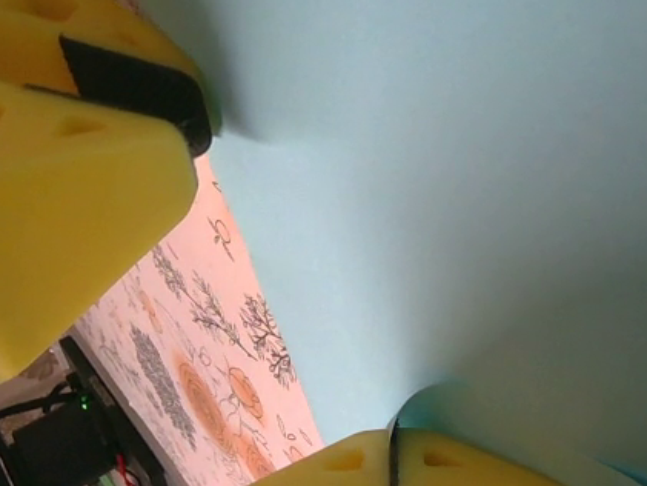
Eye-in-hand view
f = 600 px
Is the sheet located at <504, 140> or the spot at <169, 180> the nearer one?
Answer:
Looks like the sheet located at <504, 140>.
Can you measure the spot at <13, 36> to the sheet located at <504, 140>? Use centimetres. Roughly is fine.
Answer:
approx 8cm
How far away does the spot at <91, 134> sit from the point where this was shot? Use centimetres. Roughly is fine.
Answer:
Roughly 8cm.
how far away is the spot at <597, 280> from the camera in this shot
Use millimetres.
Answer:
About 55mm.
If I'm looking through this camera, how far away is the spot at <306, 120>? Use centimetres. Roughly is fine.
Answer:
Roughly 9cm.
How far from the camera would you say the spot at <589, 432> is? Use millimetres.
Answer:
Maybe 63mm.
